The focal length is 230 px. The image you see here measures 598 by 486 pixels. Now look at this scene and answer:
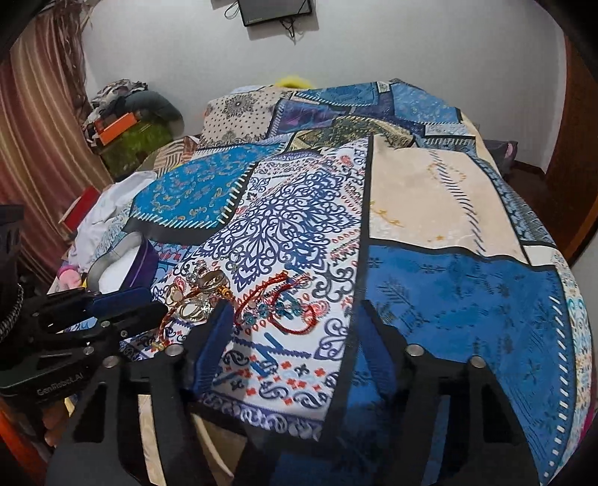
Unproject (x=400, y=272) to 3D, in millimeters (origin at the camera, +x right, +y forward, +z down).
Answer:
(69, 135, 16)

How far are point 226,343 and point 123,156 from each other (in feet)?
5.775

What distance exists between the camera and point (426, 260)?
137 millimetres

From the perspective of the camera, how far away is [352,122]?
411 mm

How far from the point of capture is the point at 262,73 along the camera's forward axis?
114.6cm

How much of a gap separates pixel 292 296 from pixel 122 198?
91.7 cm

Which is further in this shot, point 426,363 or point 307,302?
point 307,302

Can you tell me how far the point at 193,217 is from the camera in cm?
28.9

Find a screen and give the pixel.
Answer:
[276, 11]

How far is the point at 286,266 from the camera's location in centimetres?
15.6

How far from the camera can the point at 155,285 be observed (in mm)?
174

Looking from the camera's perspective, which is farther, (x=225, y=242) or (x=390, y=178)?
(x=390, y=178)

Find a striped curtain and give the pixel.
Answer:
[33, 142]

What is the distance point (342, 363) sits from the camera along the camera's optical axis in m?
0.101

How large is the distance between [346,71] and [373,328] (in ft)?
4.849

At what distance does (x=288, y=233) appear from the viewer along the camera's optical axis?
0.568ft

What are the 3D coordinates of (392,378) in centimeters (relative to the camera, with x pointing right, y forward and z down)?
(3.4, 6.2, 4.3)

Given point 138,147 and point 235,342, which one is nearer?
point 235,342

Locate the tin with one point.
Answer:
(126, 261)

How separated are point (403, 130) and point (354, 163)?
0.909ft
